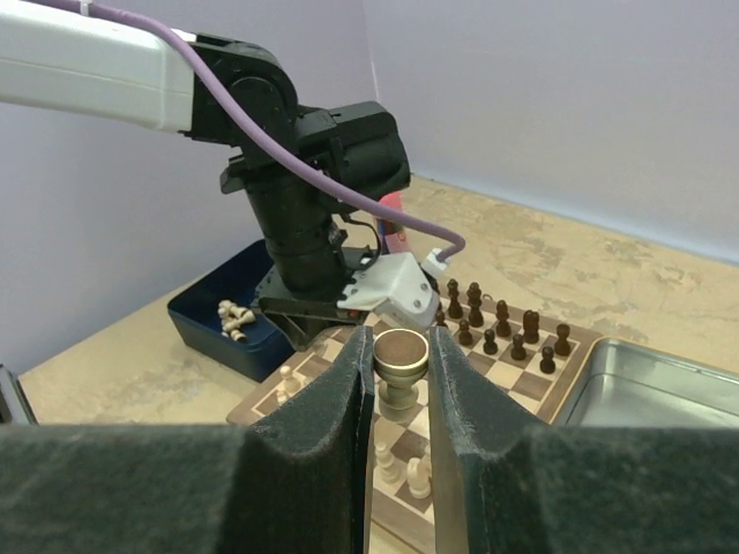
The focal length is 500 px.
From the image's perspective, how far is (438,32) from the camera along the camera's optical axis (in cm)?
80.3

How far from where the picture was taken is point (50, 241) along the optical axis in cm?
69.8

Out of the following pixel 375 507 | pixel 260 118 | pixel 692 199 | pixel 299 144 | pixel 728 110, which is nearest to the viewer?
pixel 260 118

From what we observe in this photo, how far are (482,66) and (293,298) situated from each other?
0.546 metres

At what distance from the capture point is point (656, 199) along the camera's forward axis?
25.95 inches

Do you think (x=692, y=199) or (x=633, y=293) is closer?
(x=633, y=293)

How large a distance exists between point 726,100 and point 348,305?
0.501 meters

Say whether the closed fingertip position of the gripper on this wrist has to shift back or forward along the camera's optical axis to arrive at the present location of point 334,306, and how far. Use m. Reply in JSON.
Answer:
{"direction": "forward", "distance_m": 0.256}

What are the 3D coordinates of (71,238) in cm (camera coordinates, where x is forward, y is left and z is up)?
(71.3, 40.6, 5.2)

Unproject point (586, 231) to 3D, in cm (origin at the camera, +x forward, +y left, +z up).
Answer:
(71.2, -31.7, 6.7)

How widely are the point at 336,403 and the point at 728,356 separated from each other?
543mm

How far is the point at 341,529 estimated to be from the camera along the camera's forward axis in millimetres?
61

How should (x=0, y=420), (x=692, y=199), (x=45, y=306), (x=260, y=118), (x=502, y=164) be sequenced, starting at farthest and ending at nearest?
(x=502, y=164), (x=45, y=306), (x=692, y=199), (x=0, y=420), (x=260, y=118)

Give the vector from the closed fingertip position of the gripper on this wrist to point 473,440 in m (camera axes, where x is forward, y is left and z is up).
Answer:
(-0.082, -0.004, -0.004)

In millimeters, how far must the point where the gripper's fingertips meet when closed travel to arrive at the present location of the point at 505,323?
405

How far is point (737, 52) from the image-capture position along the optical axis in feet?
1.681

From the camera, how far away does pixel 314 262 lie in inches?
15.69

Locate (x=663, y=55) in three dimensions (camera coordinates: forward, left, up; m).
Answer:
(0.570, -0.349, 0.263)

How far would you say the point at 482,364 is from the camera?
0.508 metres

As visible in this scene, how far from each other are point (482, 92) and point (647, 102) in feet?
0.855

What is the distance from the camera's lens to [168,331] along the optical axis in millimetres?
712

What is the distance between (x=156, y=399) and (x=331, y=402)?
58.2 cm

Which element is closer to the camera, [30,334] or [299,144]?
[299,144]

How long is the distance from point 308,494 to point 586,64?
730mm

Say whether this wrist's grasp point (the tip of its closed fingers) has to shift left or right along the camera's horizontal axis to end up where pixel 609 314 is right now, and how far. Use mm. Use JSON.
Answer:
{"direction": "right", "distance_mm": 269}

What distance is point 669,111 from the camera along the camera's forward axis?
59.4 centimetres

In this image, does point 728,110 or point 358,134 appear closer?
point 358,134
